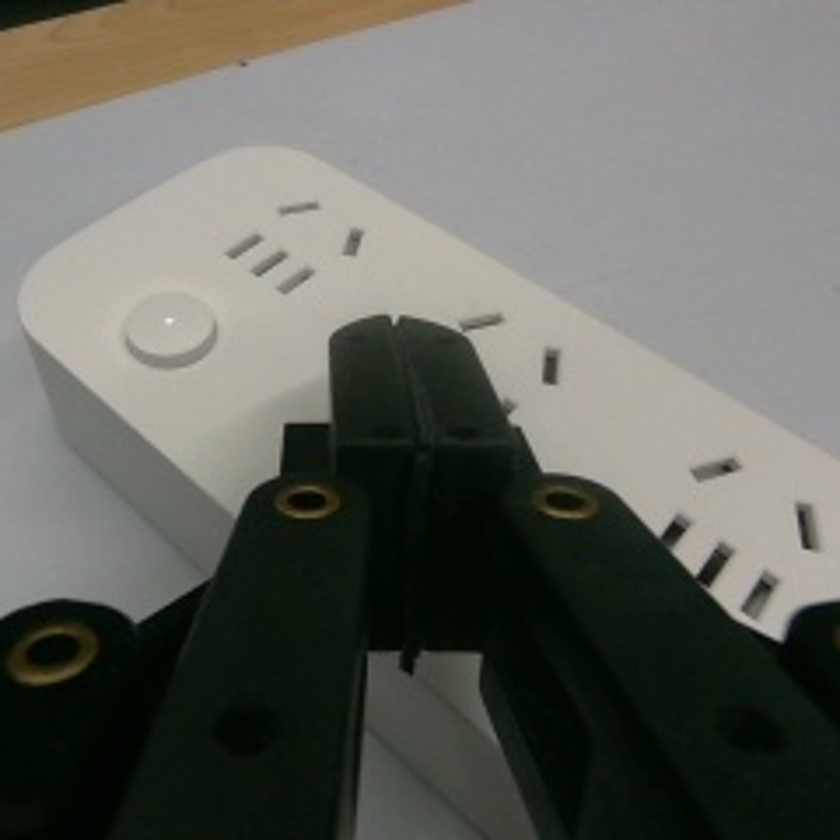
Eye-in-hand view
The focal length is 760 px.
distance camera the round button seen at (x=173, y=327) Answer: 12.2 cm
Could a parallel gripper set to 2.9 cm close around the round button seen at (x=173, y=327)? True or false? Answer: true
